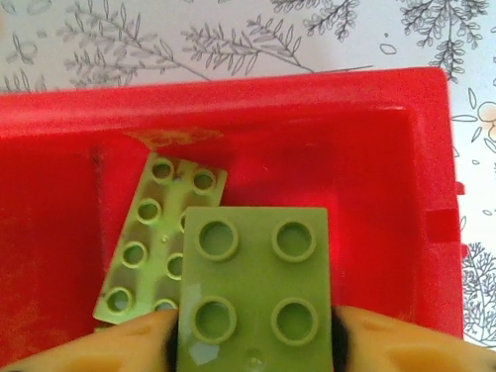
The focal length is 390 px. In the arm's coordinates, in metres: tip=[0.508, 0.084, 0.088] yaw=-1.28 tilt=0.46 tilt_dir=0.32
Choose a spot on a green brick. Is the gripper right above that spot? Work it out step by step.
Green brick: pixel (252, 357)
Going straight down, the gripper lands at: (257, 326)
Gap right in the image: about 0.000 m
Gap up in the image: about -0.001 m
Image right, in the arm's axes = (cos(yaw), sin(yaw)) = (cos(-1.28), sin(-1.28)) = (0.287, -0.958)
Image up, in the arm's axes = (-sin(yaw), cos(yaw)) = (0.958, 0.287)
Move = gap right * image right + gap up * image up = 0.000 * (0.287, -0.958) + (-0.001) * (0.958, 0.287) = (-0.001, 0.000) m
Goal = tip + move = (0.508, 0.084) + (-0.001, 0.000) = (0.507, 0.084) m
Distance to move = sqrt((-0.001)^2 + 0.000^2) = 0.001 m
Lined up (within 0.02 m)? 0.001 < 0.02, so yes
